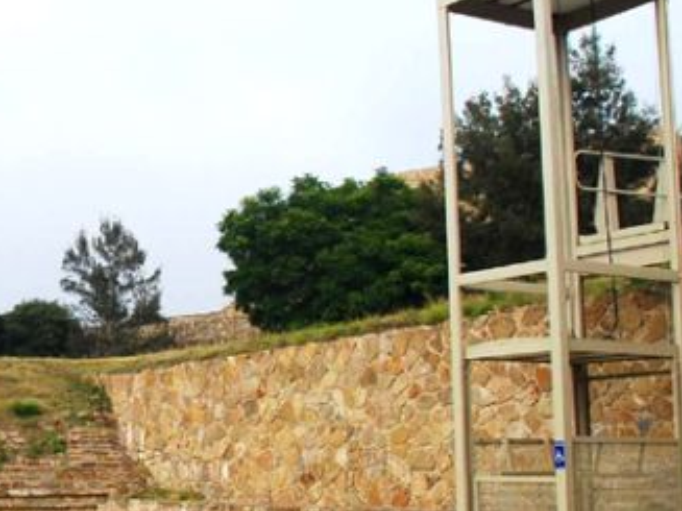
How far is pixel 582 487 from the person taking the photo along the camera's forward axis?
959cm

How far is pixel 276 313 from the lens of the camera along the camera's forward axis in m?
36.5

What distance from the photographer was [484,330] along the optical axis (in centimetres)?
1367

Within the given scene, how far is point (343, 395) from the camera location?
15601 mm

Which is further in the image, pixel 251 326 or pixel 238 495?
pixel 251 326

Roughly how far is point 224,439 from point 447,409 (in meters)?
4.60

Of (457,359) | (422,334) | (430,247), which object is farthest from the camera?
(430,247)

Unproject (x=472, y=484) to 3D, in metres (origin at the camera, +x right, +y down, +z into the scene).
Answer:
(0.98, 1.71, 10.44)

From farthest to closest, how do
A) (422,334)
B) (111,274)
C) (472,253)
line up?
(111,274) → (472,253) → (422,334)

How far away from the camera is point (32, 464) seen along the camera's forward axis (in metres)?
18.9

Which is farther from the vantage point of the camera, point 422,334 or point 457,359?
point 422,334

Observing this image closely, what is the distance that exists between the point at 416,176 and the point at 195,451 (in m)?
24.4

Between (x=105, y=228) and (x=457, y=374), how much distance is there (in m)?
36.8

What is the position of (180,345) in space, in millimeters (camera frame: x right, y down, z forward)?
(-4640, 2597, 39870)

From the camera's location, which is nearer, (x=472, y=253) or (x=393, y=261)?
(x=472, y=253)

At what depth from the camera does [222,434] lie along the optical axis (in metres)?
17.8

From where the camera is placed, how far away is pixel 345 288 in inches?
1387

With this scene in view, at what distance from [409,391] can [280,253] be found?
2336 cm

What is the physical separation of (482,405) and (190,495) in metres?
5.47

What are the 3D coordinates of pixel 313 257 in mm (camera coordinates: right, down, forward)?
(-731, 58, 37273)

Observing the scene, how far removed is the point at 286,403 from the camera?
54.6 ft

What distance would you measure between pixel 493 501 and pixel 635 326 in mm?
2626

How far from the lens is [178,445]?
18949 millimetres
